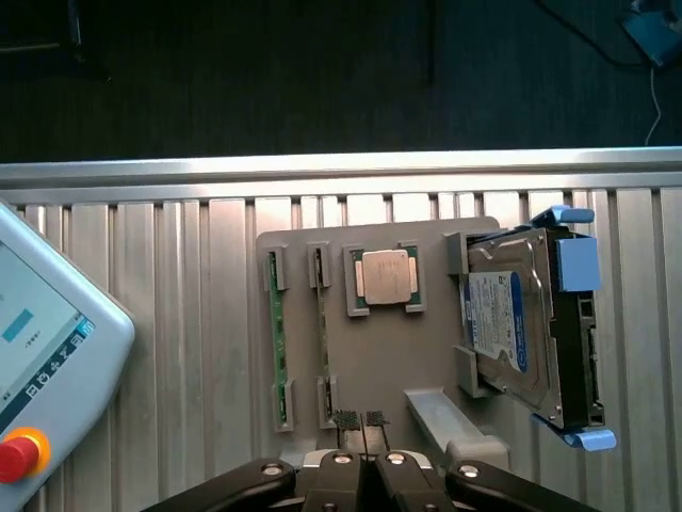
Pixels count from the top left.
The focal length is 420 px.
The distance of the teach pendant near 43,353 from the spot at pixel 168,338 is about nine centimetres.
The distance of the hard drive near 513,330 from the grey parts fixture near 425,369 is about twelve centimetres.
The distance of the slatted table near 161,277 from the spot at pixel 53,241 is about ten centimetres.
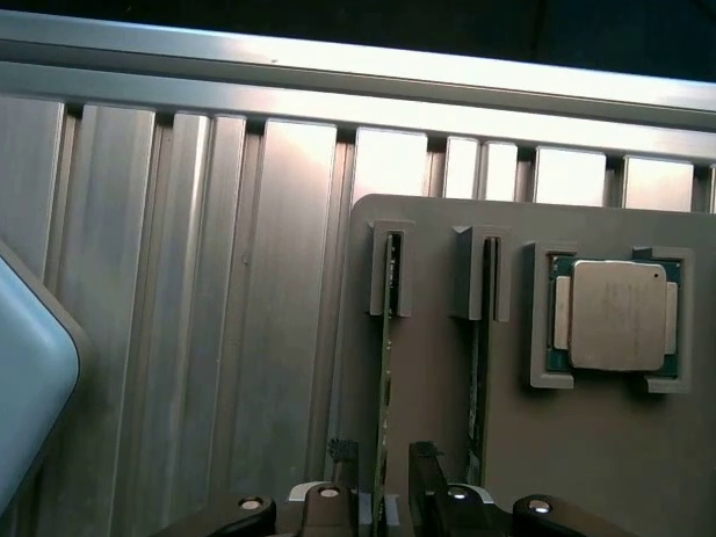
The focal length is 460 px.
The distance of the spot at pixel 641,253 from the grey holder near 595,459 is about nine centimetres.
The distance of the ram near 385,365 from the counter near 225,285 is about eight centimetres.
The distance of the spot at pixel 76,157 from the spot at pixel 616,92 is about twenty-four centimetres.
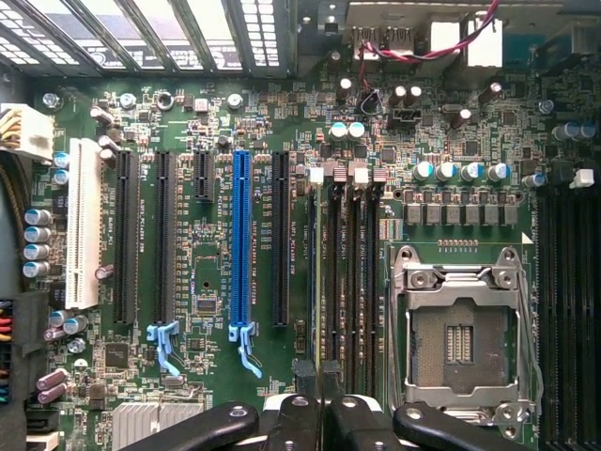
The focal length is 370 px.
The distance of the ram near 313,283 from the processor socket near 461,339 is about nine centimetres.
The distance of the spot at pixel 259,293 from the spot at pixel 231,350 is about three centimetres.
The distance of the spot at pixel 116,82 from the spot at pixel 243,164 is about nine centimetres.
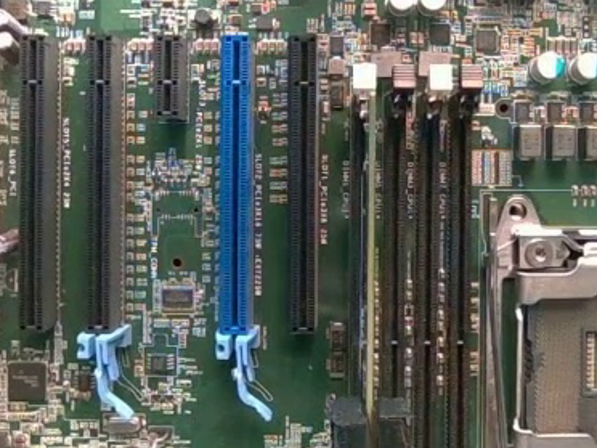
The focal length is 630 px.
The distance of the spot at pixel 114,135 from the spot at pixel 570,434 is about seventeen centimetres.
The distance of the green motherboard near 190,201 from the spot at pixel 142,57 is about five centimetres.
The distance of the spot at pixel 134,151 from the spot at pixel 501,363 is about thirteen centimetres.
